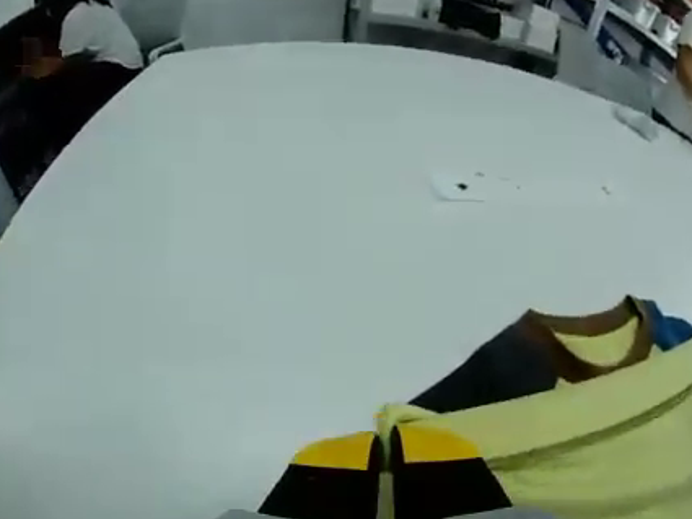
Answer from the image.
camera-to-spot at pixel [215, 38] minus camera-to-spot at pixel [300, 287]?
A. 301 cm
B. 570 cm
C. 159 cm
C. 159 cm
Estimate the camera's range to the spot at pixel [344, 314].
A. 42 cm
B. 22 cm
B. 22 cm
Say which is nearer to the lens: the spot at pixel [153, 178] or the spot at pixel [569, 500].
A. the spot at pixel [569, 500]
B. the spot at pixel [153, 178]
A. the spot at pixel [569, 500]
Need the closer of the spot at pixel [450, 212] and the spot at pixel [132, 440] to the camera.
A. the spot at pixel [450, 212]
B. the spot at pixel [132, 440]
B. the spot at pixel [132, 440]
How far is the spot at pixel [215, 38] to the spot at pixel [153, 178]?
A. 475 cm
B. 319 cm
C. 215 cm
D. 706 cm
C. 215 cm
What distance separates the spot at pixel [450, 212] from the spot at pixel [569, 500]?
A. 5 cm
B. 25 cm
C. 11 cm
B. 25 cm
